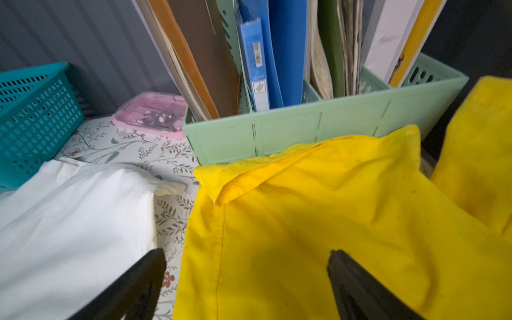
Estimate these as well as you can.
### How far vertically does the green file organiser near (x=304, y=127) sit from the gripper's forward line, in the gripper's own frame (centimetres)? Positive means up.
1.9

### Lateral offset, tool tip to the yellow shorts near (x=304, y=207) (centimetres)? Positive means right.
6.5

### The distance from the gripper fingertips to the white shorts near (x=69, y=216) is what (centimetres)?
29.7

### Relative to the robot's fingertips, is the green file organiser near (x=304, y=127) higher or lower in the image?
higher

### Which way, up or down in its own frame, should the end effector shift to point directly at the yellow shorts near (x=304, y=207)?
down

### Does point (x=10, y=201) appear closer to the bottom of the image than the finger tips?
no

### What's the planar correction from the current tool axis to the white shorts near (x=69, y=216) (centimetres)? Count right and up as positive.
[-25.2, -9.4]

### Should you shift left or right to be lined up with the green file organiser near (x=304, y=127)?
right

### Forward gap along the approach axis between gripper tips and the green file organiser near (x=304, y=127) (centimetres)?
15.1

